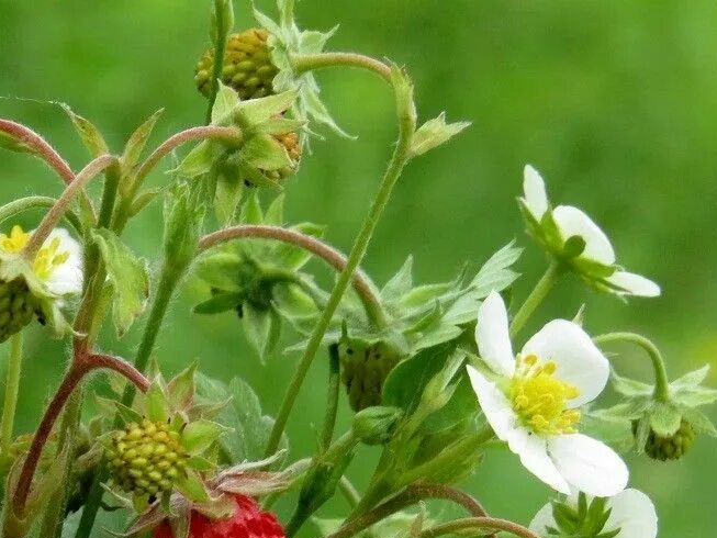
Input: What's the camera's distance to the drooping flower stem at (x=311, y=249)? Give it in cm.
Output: Around 21.6 cm
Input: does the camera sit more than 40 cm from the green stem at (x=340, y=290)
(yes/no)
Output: No
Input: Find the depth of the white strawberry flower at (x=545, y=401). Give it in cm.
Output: Around 21.2 cm
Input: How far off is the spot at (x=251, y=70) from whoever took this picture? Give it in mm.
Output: Around 218 mm
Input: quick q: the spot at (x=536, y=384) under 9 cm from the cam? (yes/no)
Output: No
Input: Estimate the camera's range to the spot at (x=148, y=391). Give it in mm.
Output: Around 197 mm
